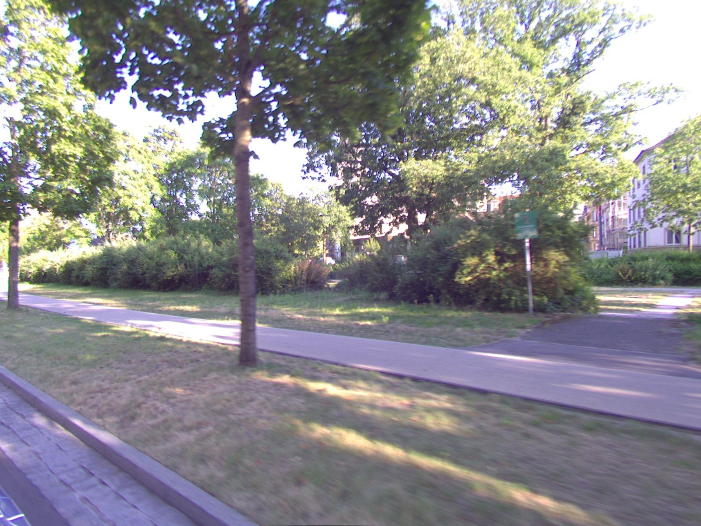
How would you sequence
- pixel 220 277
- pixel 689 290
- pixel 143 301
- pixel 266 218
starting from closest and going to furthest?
1. pixel 220 277
2. pixel 143 301
3. pixel 689 290
4. pixel 266 218

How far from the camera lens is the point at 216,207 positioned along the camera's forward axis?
64.9 meters

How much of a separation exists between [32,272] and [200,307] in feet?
87.0

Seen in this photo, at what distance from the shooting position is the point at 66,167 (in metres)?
11.7

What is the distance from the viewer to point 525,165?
1124 inches

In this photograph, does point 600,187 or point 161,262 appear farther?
point 600,187

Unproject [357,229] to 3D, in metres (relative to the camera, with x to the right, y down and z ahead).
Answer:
(0.74, -3.42, 46.25)

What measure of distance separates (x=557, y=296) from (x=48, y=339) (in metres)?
10.4

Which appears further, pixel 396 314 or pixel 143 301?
pixel 143 301

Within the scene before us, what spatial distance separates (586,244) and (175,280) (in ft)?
47.7

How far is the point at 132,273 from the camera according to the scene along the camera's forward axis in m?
20.1

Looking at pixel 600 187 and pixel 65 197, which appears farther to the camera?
pixel 600 187

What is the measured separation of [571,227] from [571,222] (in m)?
0.13

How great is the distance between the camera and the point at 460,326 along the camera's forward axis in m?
8.15

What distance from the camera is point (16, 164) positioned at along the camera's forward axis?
12.0 meters

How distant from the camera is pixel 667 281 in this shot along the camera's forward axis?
21.9 m

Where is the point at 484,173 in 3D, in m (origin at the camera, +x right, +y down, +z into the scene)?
(8.68, -5.62, 28.89)

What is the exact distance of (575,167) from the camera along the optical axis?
97.9 ft

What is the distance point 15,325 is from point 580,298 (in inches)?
523

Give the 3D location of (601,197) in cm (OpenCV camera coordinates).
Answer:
(1956, -496, 3534)

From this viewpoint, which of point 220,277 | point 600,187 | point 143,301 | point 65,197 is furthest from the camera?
point 600,187

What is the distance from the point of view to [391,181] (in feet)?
148

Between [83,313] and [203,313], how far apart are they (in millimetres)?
4632
